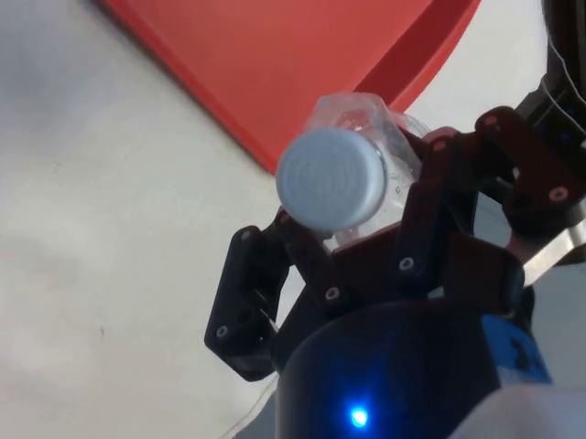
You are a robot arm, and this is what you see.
[request] Which is nearest the camera out of the spot at pixel column 518, row 70 and the spot at pixel column 200, row 96?
[reply] The spot at pixel column 200, row 96
[request] Depth of the spot at pixel column 397, row 90 from the viewer (cm)?
[reply] Approx. 45.0cm
[request] What distance separates the spot at pixel column 27, row 170 from the camera (cm)?
[reply] Approx. 31.6cm
[request] Identify the one closer to the camera: the spot at pixel column 53, row 412 or the spot at pixel column 268, row 53.
[reply] The spot at pixel column 268, row 53
[request] Where along the depth axis is the spot at pixel column 69, row 393, counting from the camera (cm)?
[reply] Approx. 43.5cm
